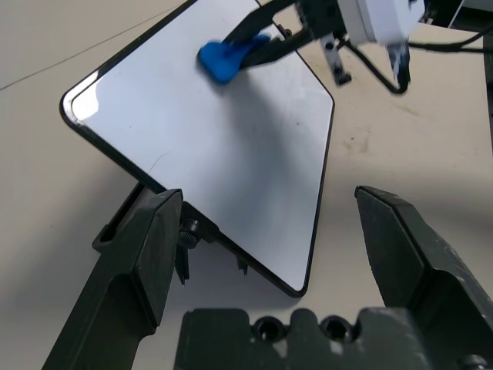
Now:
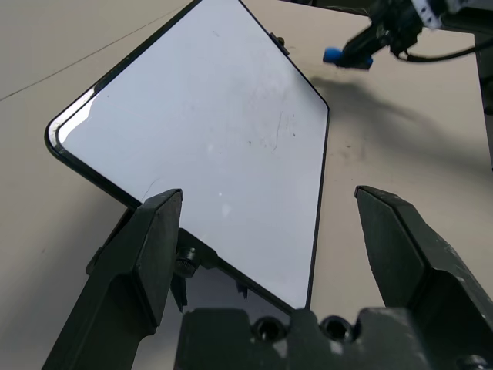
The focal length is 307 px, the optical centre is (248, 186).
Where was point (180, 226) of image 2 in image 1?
[185, 200]
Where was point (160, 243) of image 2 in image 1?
on the gripper
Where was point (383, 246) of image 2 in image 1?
on the gripper
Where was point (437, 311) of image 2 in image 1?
on the gripper
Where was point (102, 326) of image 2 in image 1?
on the gripper
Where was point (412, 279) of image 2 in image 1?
on the gripper
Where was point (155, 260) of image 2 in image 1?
on the gripper
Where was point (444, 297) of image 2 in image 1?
on the gripper
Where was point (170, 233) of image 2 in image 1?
on the gripper
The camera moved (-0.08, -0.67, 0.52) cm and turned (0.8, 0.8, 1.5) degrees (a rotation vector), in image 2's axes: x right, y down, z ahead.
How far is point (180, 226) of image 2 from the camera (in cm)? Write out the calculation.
Match in image 1: (185, 200)
Lens distortion: small
Corrected for the turn = (185, 200) rotated by (-0.8, -0.8, -1.5) degrees = (181, 206)
Shift in y = 206 - 226 = -20 px
Pixels from centre = 206 - 186 = 20 px
Depth = (focal length * move down - pixels from centre * move ahead) / shift = (307 * (-0.67) - 20 * 0.52) / (-20) = (-205.69 - 10.4) / (-20) = -216.09 / (-20) = 10.8 cm
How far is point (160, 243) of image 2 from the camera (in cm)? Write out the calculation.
Match in image 1: it moves with the camera, so can't triangulate
Estimated depth: about 9.2 cm
